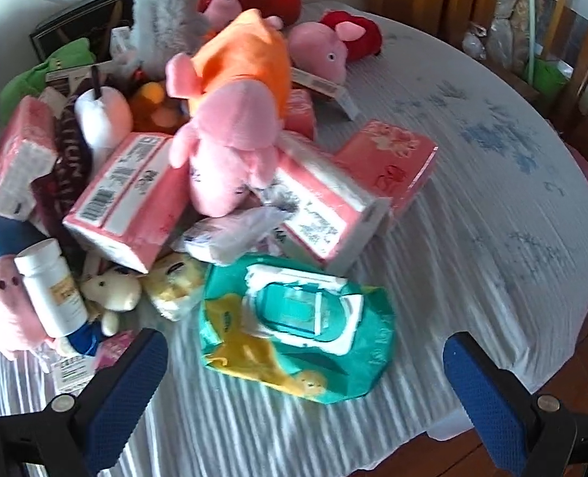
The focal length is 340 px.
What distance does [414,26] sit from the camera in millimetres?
820

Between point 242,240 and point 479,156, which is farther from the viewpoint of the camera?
point 479,156

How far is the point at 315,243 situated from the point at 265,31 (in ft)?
0.644

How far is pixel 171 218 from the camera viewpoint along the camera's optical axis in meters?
0.272

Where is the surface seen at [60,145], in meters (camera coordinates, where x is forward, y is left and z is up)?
(0.262, 0.232, 0.091)

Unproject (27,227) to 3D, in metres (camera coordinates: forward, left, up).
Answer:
(0.277, 0.289, 0.011)

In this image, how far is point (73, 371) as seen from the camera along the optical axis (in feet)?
0.804

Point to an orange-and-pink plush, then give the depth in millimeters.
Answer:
[238, 109], 217 millimeters

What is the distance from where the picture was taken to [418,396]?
0.794 feet

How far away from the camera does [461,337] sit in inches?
3.77

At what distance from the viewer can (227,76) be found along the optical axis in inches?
9.97

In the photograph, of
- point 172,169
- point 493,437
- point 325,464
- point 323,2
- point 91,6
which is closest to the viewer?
point 493,437

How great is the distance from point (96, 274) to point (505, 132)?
573mm

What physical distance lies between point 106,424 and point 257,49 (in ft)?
0.927

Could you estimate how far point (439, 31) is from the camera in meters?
0.870

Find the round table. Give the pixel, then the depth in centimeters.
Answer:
[494,196], 35.4 centimeters

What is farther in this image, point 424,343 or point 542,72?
point 542,72

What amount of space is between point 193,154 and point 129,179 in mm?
65

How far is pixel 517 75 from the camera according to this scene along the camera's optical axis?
103.9 cm
